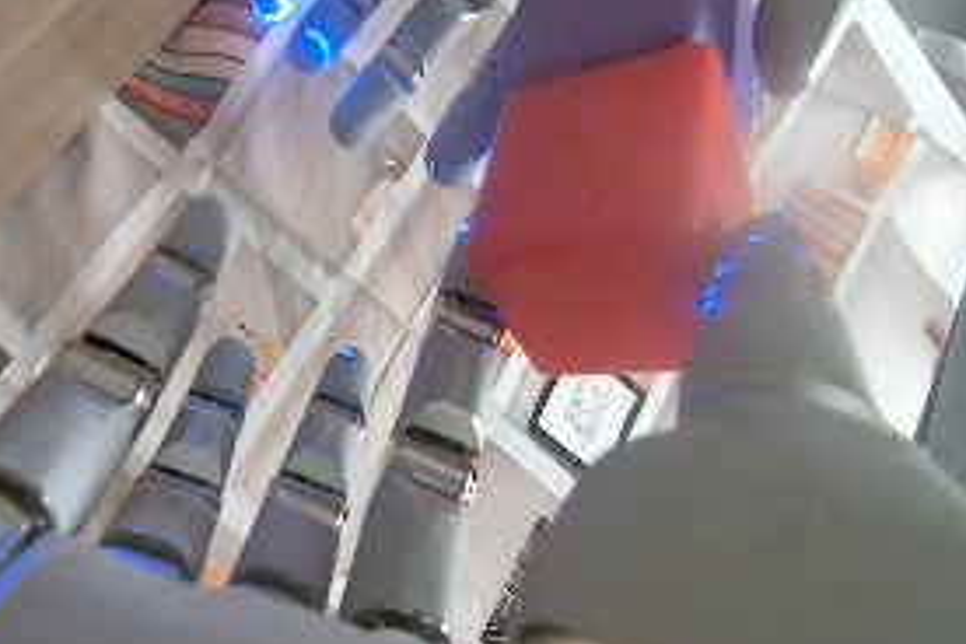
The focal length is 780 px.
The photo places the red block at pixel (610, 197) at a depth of 126 mm.
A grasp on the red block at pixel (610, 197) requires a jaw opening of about 45 mm.
